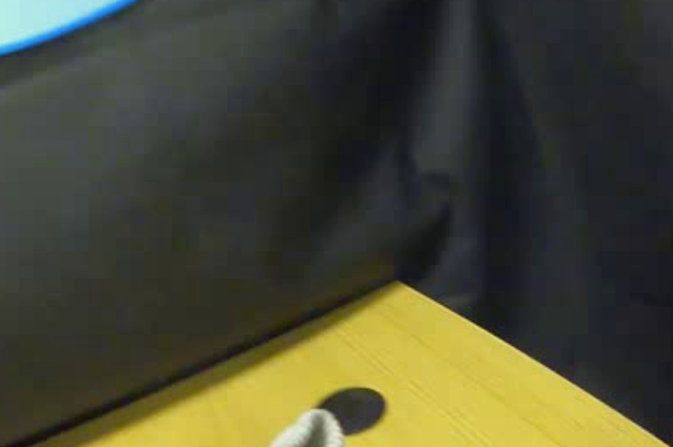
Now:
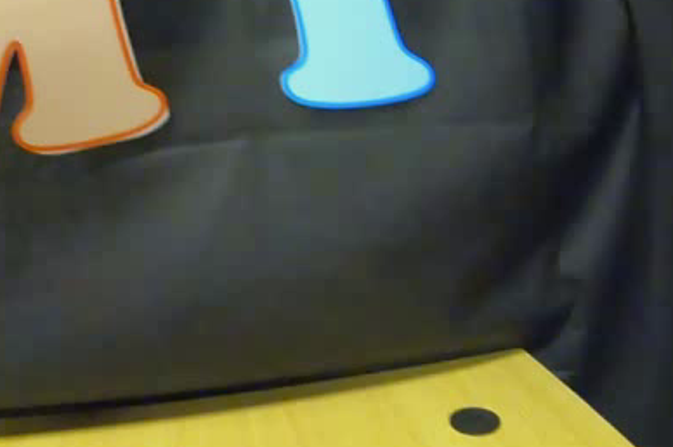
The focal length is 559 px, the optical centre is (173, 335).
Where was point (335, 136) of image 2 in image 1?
[30, 84]
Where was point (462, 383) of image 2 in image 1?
[324, 352]
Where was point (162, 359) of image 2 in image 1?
out of view
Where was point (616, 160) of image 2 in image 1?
[449, 20]
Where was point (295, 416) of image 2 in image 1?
out of view
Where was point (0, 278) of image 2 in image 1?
out of view
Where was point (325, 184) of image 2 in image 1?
[32, 148]
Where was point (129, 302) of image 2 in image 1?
out of view
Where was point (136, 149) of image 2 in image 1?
out of view
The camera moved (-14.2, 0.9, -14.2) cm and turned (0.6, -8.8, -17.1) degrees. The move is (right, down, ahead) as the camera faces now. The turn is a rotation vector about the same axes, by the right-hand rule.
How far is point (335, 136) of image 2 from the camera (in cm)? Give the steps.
In image 1: (30, 84)
Lens distortion: too large to triangulate
Depth ≈ 49.4 cm
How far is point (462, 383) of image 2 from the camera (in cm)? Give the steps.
In image 1: (324, 352)
Lens distortion: too large to triangulate
Depth ≈ 57.9 cm
